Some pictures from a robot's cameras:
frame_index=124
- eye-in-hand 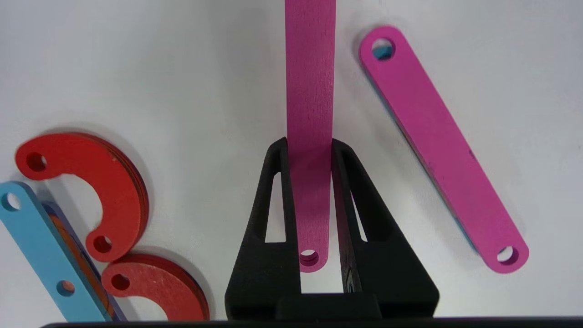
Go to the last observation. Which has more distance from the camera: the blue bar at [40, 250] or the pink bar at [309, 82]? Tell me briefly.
The blue bar is the farther one.
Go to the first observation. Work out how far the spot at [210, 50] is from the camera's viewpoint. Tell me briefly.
13.6 centimeters or so.
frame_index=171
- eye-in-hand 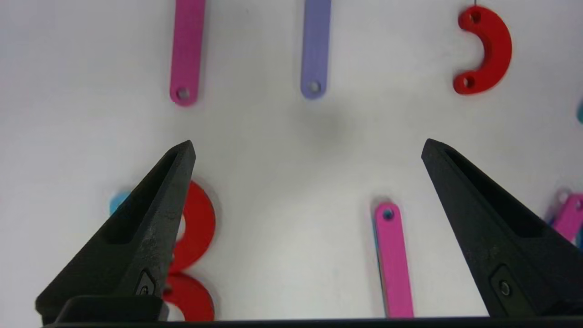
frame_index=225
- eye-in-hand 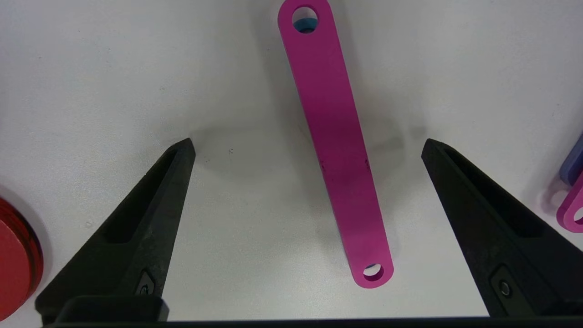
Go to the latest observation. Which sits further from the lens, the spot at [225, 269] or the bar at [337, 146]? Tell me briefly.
My answer is the spot at [225, 269].
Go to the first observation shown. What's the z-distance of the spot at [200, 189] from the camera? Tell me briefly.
The depth is 14.9 centimeters.
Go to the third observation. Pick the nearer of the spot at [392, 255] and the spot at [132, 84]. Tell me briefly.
The spot at [132, 84] is in front.
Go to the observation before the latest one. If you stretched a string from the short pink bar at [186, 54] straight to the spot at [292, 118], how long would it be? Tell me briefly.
Straight line: 8.6 centimeters.
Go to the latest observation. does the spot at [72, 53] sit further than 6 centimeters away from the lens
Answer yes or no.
yes
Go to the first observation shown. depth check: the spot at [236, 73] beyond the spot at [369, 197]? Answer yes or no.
yes
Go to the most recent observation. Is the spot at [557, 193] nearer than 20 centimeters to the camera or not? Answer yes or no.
yes
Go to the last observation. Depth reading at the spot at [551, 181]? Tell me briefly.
The depth is 14.2 centimeters.
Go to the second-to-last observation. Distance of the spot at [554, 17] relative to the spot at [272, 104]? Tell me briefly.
I get 25.2 centimeters.
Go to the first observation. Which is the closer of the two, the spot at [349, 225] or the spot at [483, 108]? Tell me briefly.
The spot at [349, 225] sits closer.
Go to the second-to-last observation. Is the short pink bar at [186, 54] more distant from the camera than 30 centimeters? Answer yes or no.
no
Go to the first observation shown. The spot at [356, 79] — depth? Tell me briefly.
It's roughly 13.6 centimeters from the lens.
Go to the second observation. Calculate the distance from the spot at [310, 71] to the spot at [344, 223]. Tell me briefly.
Just about 11.8 centimeters.
